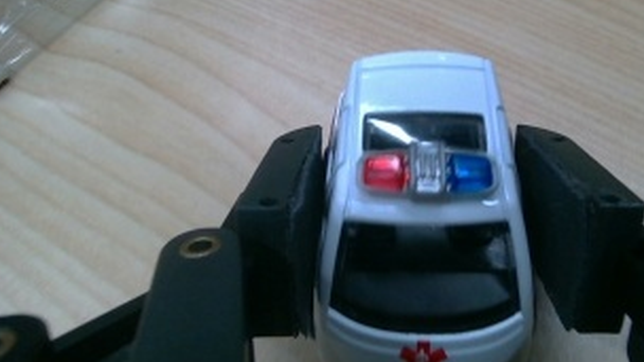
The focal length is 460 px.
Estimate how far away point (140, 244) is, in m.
0.112
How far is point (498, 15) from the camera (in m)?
0.148
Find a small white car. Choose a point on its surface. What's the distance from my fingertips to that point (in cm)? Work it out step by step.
Where the fingertips would meet: at (417, 155), depth ≈ 11.2 cm
Small white car: at (426, 286), depth ≈ 7.2 cm
Forward = object depth - fingertip depth = 7.2 - 11.2 = -4.0 cm
Right of the fingertips ≈ -0.2 cm
Down from the fingertips ≈ 1.8 cm
Straight-line distance = sqrt(forward^2 + right^2 + down^2) = sqrt((-4.0)^2 + (-0.2)^2 + 1.8^2) = 4.4 cm
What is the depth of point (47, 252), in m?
0.113
